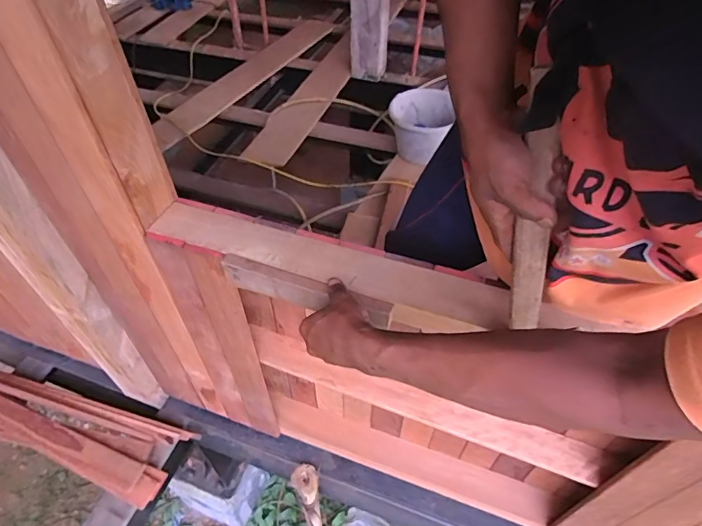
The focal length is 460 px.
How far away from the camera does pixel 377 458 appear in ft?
3.352

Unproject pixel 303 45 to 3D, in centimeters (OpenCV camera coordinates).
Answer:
(-26.0, -118.3, 247.2)

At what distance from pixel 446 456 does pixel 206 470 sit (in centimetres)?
101.2

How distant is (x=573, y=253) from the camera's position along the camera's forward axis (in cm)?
42.7

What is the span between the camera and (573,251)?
0.427 m

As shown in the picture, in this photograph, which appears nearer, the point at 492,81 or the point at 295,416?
the point at 492,81

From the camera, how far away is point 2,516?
1811mm

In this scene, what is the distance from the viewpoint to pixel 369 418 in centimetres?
105.6

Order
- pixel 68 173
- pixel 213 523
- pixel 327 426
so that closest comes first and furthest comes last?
pixel 68 173 → pixel 327 426 → pixel 213 523

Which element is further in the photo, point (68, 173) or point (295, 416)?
point (295, 416)

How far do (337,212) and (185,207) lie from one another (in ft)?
3.058

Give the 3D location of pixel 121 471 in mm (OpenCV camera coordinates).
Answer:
(-555, 506, 1088)

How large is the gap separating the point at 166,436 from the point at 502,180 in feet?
3.602

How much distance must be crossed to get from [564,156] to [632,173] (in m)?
0.059

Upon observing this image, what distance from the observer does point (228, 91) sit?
2.143m

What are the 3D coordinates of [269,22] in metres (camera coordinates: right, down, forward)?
(-0.464, -1.373, 2.592)

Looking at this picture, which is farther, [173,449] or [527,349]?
[173,449]

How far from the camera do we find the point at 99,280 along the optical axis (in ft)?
2.625

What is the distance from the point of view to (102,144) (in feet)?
1.768

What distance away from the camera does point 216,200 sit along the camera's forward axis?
1.682 metres

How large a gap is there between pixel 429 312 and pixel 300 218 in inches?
43.67

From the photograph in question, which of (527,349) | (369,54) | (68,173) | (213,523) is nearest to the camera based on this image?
(527,349)

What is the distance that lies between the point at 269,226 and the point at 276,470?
845mm
